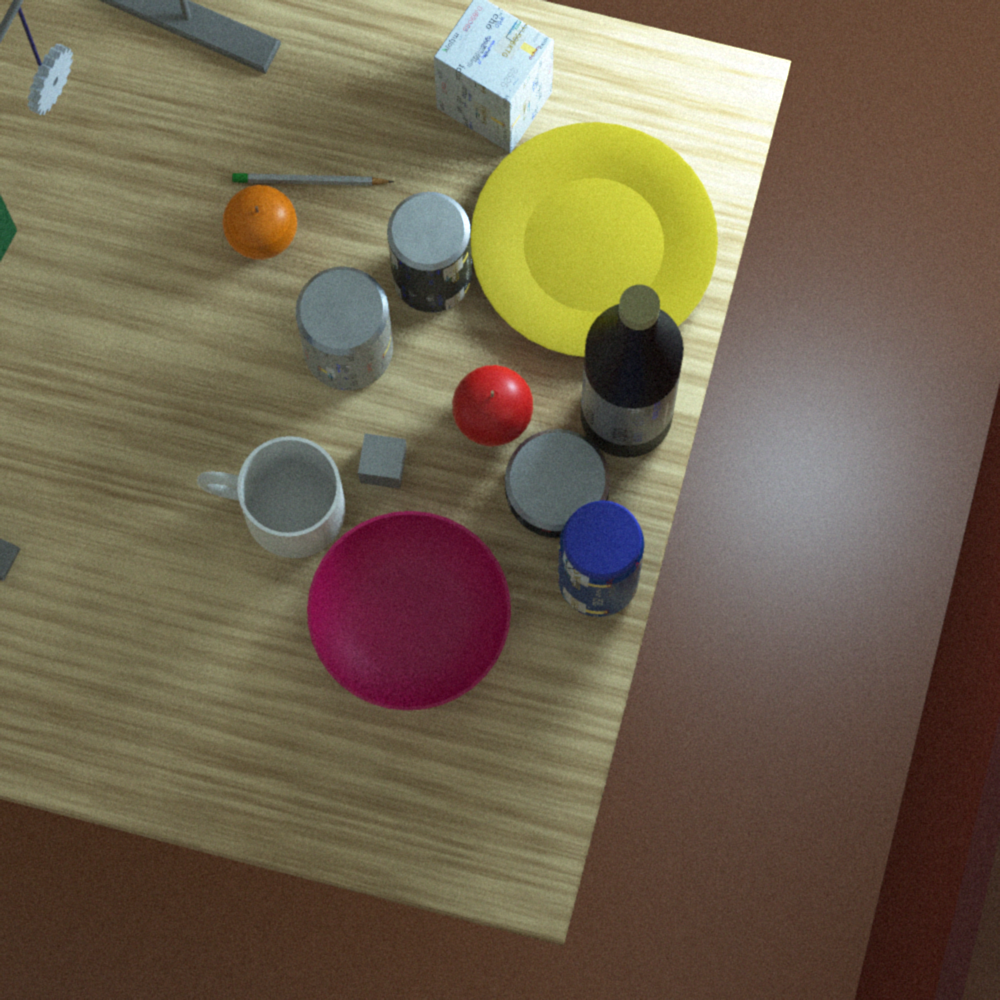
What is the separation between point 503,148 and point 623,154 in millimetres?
101

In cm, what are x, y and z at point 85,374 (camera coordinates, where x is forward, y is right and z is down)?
(275.1, -34.2, -10.4)

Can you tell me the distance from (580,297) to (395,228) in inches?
7.53

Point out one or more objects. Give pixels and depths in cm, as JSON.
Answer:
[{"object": "jar", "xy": [600, 558], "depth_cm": 256.4}]

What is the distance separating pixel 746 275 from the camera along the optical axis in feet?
11.405

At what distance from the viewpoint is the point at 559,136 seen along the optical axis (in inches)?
109.45

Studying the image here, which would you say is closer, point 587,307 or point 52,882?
point 587,307

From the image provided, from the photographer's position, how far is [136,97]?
2.809 metres

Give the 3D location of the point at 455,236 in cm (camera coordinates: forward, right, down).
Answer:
(265.0, -3.5, -20.9)

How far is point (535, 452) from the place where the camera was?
2.696 meters

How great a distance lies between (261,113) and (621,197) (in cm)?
31.1

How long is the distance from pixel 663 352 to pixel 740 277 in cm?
96.6

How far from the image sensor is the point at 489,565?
2.677m

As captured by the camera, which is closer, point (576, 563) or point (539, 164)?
point (576, 563)

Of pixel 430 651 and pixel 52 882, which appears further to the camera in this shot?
pixel 52 882

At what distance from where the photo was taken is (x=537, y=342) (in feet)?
8.973

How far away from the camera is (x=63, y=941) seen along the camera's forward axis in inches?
130.40

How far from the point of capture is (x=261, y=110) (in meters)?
2.806
